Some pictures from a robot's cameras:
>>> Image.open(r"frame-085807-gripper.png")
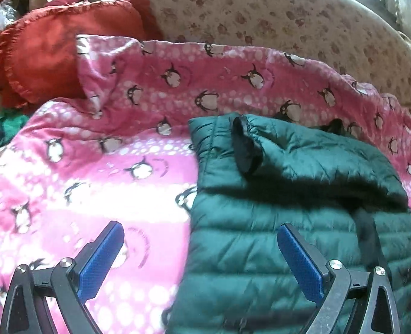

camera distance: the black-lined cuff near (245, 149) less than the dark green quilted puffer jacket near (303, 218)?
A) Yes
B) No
B)
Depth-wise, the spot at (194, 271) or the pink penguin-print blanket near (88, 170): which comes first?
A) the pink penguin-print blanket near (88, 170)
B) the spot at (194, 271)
B)
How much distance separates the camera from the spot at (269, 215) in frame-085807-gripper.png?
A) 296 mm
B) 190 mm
B)
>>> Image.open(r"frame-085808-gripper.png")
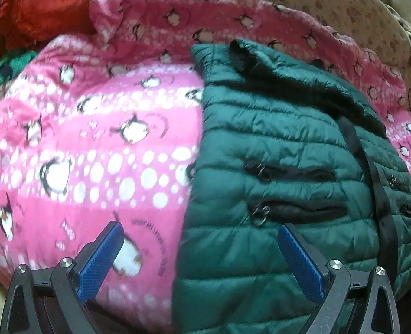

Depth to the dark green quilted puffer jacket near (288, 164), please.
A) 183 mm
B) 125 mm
A)
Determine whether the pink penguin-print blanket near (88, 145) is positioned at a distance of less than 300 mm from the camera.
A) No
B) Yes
B)
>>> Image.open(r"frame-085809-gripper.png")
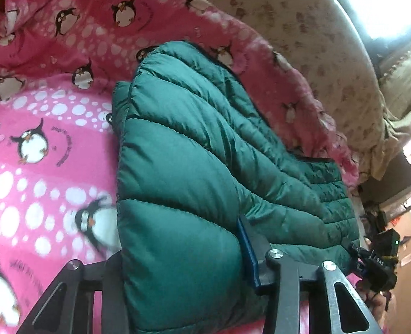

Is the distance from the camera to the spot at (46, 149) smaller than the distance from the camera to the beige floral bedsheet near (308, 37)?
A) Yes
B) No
A)
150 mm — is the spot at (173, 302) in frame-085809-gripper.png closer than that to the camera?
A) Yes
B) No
A)
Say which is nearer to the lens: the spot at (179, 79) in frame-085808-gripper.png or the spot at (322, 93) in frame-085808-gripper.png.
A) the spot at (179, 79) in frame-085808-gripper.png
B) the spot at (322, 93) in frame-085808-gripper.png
B)
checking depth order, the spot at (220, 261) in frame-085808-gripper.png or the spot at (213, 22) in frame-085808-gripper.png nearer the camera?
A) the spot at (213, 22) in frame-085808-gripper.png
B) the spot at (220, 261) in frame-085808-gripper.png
B)
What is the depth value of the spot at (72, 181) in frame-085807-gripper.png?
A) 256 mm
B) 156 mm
A)
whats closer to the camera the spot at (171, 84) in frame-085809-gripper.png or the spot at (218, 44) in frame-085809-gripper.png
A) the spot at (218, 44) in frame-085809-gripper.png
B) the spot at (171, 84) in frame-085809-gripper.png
B)
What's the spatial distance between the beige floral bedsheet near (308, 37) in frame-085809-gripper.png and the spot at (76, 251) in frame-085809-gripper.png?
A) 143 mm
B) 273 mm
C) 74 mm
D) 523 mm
D)
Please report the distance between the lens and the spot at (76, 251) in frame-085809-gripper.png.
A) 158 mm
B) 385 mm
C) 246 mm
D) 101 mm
D)
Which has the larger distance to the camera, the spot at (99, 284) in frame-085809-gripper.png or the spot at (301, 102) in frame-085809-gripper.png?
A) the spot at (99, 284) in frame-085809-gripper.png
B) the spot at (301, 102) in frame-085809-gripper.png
B)
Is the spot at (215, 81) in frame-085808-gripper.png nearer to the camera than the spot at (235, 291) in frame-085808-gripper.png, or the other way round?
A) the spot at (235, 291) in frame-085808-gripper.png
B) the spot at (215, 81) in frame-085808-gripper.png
A)
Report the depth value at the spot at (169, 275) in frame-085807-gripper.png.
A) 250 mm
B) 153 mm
B)
